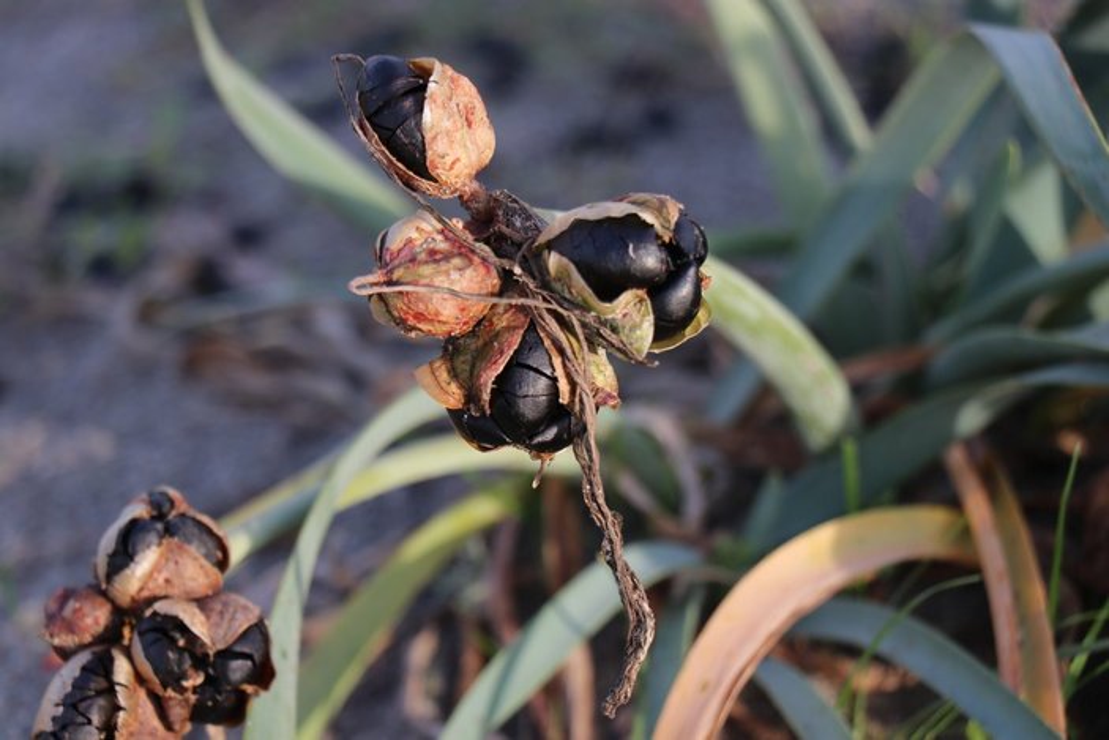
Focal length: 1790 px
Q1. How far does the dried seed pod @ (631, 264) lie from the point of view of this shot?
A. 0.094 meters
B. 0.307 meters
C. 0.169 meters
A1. B. 0.307 meters

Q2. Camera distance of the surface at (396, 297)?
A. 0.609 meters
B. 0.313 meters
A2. B. 0.313 meters

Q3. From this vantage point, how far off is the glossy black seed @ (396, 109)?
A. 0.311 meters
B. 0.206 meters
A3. A. 0.311 meters

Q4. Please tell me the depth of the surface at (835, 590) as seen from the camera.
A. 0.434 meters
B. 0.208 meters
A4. A. 0.434 meters

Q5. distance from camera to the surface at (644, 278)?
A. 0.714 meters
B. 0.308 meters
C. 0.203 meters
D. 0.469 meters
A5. B. 0.308 meters

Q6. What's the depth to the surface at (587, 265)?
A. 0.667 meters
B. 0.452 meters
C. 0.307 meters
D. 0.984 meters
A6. C. 0.307 meters

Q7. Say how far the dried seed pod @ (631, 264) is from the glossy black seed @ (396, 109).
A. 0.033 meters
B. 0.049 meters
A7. B. 0.049 meters

